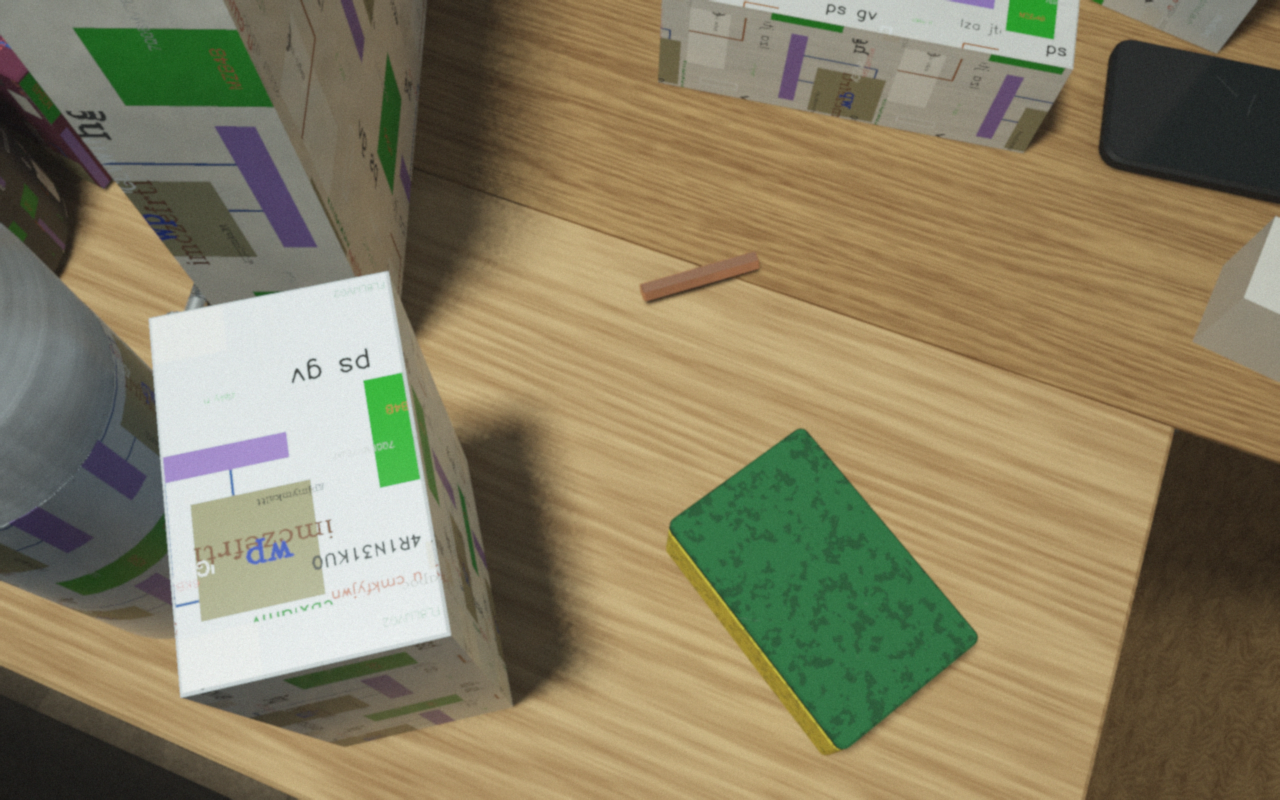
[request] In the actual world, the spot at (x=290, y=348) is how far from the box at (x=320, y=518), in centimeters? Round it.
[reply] 5
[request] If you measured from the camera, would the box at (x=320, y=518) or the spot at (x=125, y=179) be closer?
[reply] box at (x=320, y=518)
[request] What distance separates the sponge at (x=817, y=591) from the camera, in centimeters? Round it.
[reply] 39
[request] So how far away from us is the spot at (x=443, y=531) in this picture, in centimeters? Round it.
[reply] 29
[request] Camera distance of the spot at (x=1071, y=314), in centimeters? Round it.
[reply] 47
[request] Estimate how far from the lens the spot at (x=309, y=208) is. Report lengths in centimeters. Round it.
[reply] 34
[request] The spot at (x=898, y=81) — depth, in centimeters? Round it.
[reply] 47
